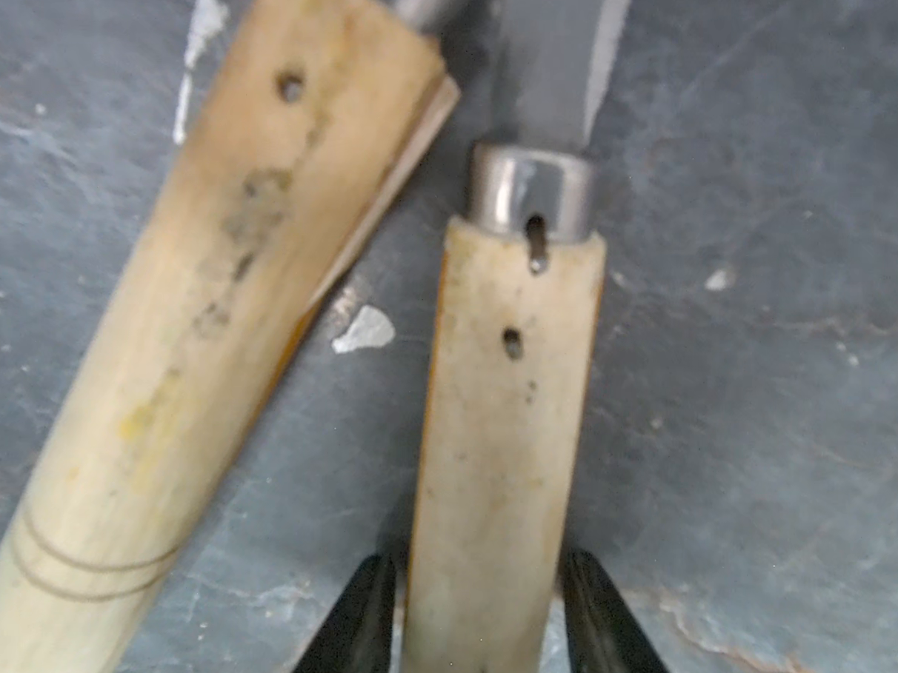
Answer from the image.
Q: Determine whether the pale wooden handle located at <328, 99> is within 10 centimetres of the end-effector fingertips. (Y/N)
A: Y.
